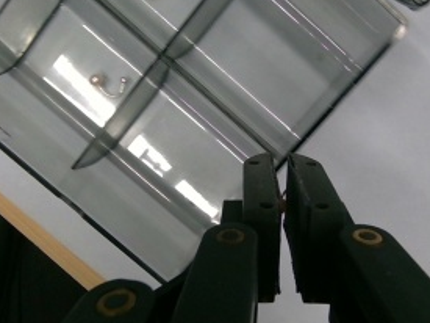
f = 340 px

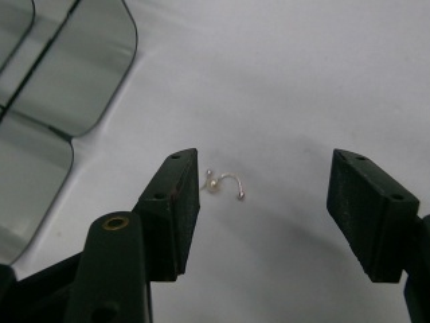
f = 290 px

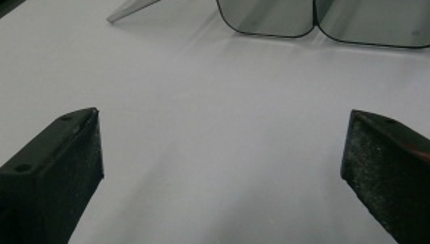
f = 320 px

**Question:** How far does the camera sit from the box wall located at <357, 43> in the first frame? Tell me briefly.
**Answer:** About 14.4 cm.

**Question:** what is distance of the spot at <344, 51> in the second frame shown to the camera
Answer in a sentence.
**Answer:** The depth is 13.5 cm.

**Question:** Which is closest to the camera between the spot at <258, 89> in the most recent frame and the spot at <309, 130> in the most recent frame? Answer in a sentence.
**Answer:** The spot at <309, 130> in the most recent frame is the nearer one.

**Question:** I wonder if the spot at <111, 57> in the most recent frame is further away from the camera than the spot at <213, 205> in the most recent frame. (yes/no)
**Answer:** Yes.

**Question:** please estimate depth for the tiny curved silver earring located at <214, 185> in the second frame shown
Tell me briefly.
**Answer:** Estimated at 12.6 cm.

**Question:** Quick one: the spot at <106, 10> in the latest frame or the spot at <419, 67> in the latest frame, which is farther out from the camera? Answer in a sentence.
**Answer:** The more distant is the spot at <106, 10> in the latest frame.

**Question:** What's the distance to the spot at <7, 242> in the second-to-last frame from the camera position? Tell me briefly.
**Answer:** 13.1 cm from the camera.

